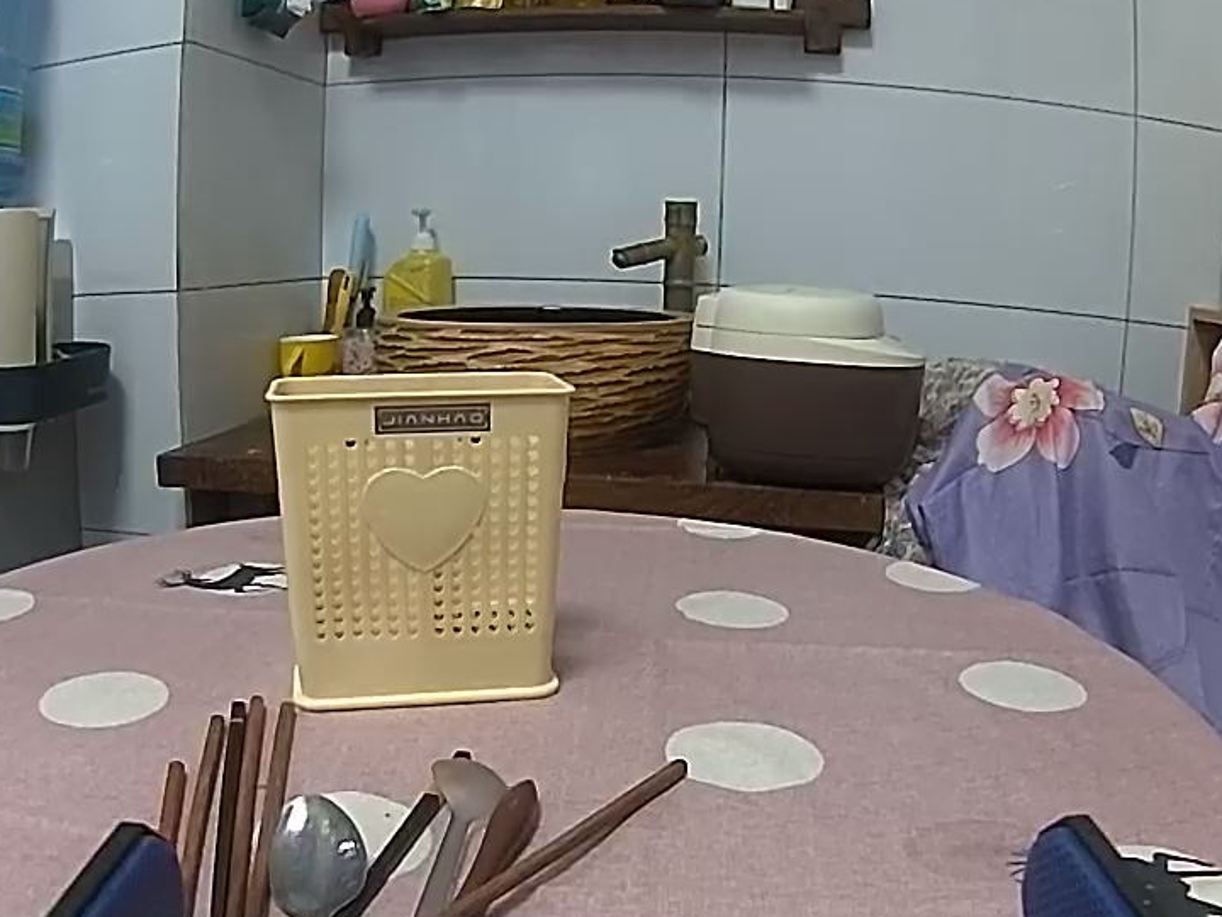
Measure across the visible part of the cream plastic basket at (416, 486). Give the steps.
Actual span ≈ 13.0 cm
Edges: (284, 544), (557, 534)
Span in the image = √((557 - 284)² + (544 - 534)²) = 273 px
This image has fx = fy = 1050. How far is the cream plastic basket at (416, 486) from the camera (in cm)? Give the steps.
Depth = focal length · actual span / span in the image = 1050 · 13.0 / 273 = 50.0 cm
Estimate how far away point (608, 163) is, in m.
1.410
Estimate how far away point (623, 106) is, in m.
1.385
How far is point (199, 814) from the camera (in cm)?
38.7
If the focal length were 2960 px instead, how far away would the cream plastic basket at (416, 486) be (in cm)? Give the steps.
Depth = focal length · actual span / span in the image = 2960 · 13.0 / 273 = 141.0 cm
